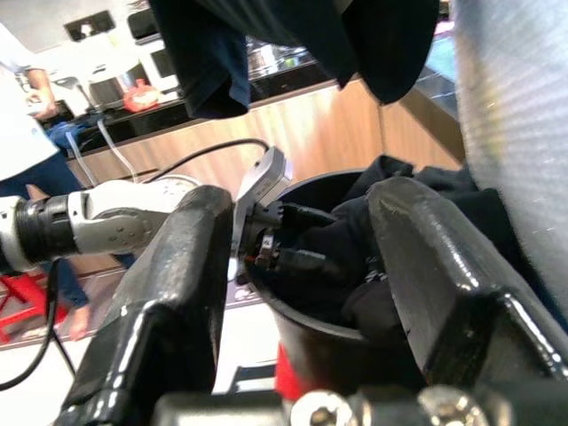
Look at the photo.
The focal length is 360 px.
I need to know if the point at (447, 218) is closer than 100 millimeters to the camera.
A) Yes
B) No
A
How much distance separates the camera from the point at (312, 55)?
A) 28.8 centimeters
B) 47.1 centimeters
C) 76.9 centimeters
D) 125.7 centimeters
A
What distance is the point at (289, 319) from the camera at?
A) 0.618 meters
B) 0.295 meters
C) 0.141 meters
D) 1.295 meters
B
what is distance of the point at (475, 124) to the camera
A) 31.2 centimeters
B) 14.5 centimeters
A
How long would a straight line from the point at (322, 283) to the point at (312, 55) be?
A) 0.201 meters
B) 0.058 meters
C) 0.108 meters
A
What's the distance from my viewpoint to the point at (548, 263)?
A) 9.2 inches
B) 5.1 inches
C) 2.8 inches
A
